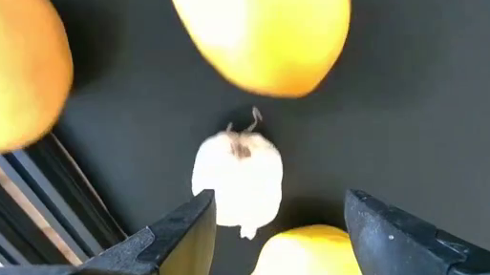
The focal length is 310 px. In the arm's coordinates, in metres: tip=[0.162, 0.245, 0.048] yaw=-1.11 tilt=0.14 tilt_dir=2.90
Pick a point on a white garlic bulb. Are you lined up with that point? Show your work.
White garlic bulb: at (237, 176)
Where the gripper would land: (283, 155)
Gap right in the image ≈ -0.020 m
Gap up in the image ≈ -0.004 m
Image right, in the arm's axes = (cos(yaw), sin(yaw)) = (cos(-1.11), sin(-1.11)) = (0.445, -0.896)
Image up, in the arm's axes = (-sin(yaw), cos(yaw)) = (0.896, 0.445)
Move = gap right × image right + gap up × image up = -0.020 × (0.445, -0.896) + (-0.004) × (0.896, 0.445) = (-0.012, 0.016) m
Goal = tip + move = (0.162, 0.245) + (-0.012, 0.016) = (0.150, 0.261) m
Length of the move = √((-0.012)² + 0.016²) = 0.02000 m
Lined up (within 0.02 m)? 0.02000 ≥ 0.02, so no
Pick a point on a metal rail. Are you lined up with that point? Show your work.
Metal rail: at (32, 193)
Where the gripper would land: (283, 155)
Gap right in the image ≈ -0.127 m
Gap up in the image ≈ -0.025 m
Image right, in the arm's axes = (cos(yaw), sin(yaw)) = (cos(-1.11), sin(-1.11)) = (0.445, -0.896)
Image up, in the arm's axes = (-sin(yaw), cos(yaw)) = (0.896, 0.445)
Move = gap right × image right + gap up × image up = -0.127 × (0.445, -0.896) + (-0.025) × (0.896, 0.445) = (-0.079, 0.103) m
Goal = tip + move = (0.162, 0.245) + (-0.079, 0.103) = (0.083, 0.348) m
Length of the move = √((-0.079)² + 0.103²) = 0.130 m
Lined up (within 0.02 m)? 0.130 ≥ 0.02, so no
